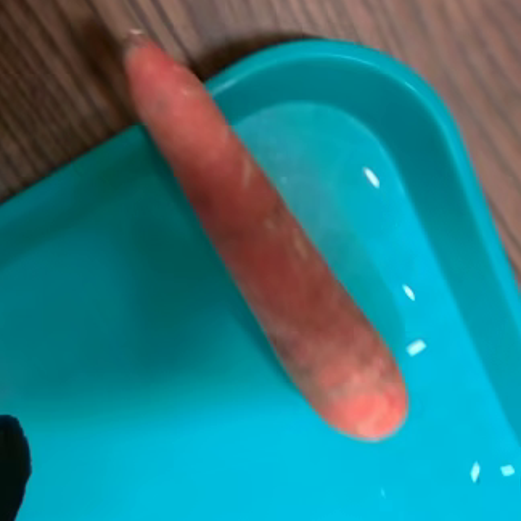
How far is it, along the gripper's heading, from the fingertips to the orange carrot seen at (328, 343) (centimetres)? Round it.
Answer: 4
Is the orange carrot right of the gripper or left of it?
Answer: right
